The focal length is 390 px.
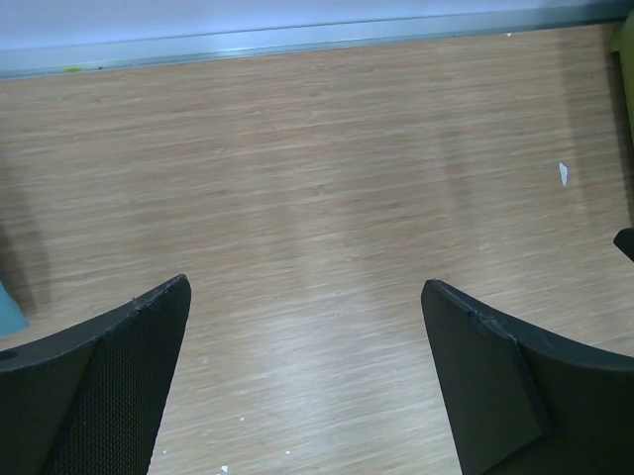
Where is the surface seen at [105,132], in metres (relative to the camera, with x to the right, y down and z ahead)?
(-0.222, -0.113, 0.403)

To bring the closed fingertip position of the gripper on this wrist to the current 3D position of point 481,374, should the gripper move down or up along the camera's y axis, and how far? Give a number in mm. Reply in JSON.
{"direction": "down", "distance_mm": 17}

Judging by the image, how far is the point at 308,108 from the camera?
17.32 inches

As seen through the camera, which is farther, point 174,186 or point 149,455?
point 174,186

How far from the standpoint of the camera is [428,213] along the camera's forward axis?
1.485 ft

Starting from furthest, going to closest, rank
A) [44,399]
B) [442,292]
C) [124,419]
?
1. [442,292]
2. [124,419]
3. [44,399]

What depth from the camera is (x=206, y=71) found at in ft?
1.394

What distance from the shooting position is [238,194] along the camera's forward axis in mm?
420

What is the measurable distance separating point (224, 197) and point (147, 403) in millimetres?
325

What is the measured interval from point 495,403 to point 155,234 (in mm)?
378

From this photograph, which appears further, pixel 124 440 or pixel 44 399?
pixel 124 440

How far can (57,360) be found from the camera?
74 millimetres

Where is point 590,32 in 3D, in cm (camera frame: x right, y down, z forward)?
(36.1, -27.5, 50.9)

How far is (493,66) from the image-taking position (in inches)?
18.98

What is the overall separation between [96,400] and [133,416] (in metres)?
0.021

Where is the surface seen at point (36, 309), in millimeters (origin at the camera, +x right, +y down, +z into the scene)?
(-278, 69, 379)

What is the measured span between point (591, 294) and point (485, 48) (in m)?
0.333

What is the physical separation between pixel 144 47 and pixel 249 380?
1.240 feet

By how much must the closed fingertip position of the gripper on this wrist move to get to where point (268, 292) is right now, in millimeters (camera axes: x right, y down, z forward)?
(-49, 38, 267)

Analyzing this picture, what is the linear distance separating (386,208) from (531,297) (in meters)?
0.208

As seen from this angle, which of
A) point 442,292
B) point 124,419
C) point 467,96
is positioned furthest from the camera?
point 467,96

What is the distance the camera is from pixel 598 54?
50.8cm

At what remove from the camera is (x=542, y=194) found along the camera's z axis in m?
0.478

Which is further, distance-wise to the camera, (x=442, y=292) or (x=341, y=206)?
(x=341, y=206)

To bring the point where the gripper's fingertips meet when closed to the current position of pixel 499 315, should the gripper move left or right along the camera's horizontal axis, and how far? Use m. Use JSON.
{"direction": "right", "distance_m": 0.053}

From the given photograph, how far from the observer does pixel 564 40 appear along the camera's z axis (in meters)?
0.502

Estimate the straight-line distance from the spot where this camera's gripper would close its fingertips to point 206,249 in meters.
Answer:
0.284
